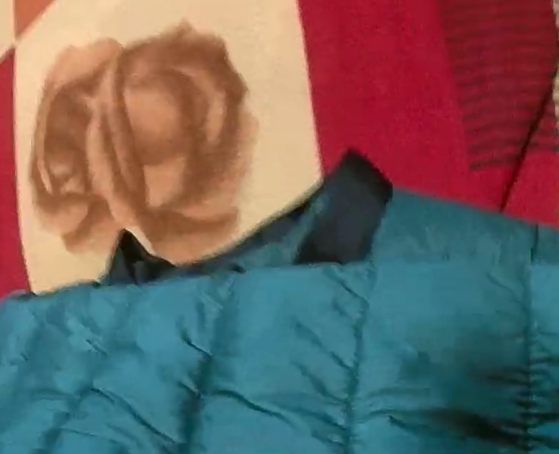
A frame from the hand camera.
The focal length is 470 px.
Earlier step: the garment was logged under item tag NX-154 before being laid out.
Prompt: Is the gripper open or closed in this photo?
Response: No gripper can be seen in the photo, so it can't be told.

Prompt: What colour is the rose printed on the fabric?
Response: The printed rose is brown.

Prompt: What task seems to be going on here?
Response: Handling or folding a quilted garment

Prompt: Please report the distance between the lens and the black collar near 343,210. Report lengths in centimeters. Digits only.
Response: 20.6

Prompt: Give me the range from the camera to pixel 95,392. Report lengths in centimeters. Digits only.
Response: 15.6

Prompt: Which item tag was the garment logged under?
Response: The garment was logged under item tag NX-154.

